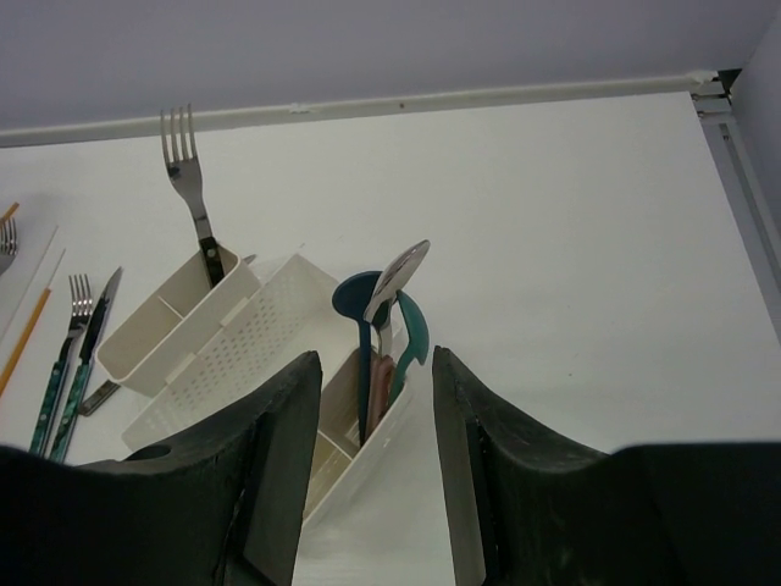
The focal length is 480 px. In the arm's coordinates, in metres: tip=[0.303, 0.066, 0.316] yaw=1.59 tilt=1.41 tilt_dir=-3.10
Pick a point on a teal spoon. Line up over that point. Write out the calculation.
Teal spoon: at (416, 350)
Going straight down, the gripper lands at: (440, 498)
Error right in the image ≈ 0.003 m
Error up in the image ≈ 0.049 m
Image right, in the arm's axes = (cos(yaw), sin(yaw)) = (cos(1.59), sin(1.59)) = (-0.019, 1.000)
Image up, in the arm's axes = (-sin(yaw), cos(yaw)) = (-1.000, -0.019)
Move = error right × image right + error up × image up = 0.003 × (-0.019, 1.000) + 0.049 × (-1.000, -0.019) = (-0.049, 0.002) m
New position = tip + move = (0.303, 0.066) + (-0.049, 0.002) = (0.254, 0.068) m
Length of the move = √((-0.049)² + 0.002²) = 0.049 m
Lined up before moving (within 0.02 m)? 0.049 ≥ 0.02, so no
